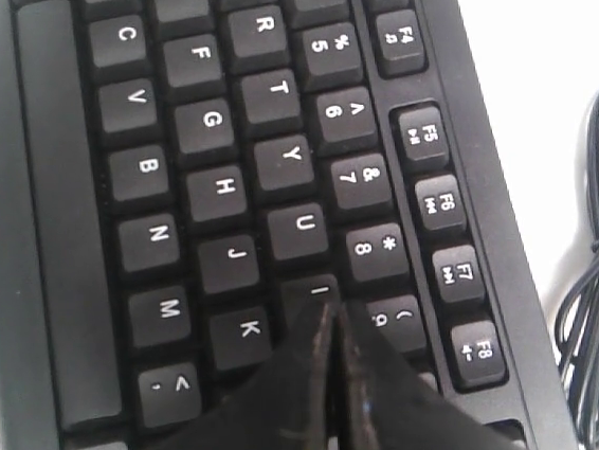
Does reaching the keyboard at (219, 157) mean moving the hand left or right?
left

